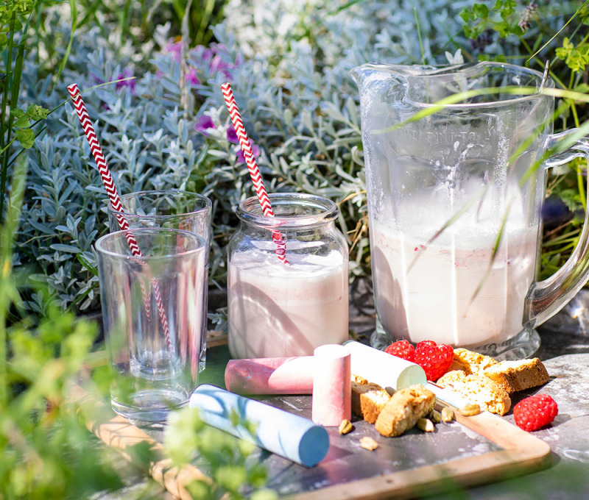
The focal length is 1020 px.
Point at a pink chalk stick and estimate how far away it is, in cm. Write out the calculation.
Position in the image: (270, 376)
Edges: (225, 376), (312, 374)
Size in the image = sqrt((312 - 225)**2 + (376 - 374)**2) = 87 px
Real size ~ 5.6 cm
Depth = focal length * real size / size in the image = 1020 * 5.6 / 87 = 65.7 cm
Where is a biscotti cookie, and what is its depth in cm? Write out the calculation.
Position in the image: (478, 390)
Edges: (443, 376), (510, 405)
Size in the image = sqrt((510 - 443)**2 + (405 - 376)**2) = 73 px
Real size ~ 4.6 cm
Depth = focal length * real size / size in the image = 1020 * 4.6 / 73 = 64.3 cm
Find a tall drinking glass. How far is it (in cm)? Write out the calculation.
Position in the image: (152, 318)
Edges: (152, 229), (152, 420)
Size in the image = 420 - 229 = 191 px
Real size ~ 11.7 cm
Depth = focal length * real size / size in the image = 1020 * 11.7 / 191 = 62.5 cm
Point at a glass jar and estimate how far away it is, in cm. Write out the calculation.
Position in the image: (288, 285)
Edges: (277, 356), (297, 194)
Size in the image = sqrt((297 - 277)**2 + (356 - 194)**2) = 163 px
Real size ~ 11.0 cm
Depth = focal length * real size / size in the image = 1020 * 11.0 / 163 = 68.8 cm
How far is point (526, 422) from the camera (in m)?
0.619
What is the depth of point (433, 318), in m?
0.701
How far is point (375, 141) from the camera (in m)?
0.701
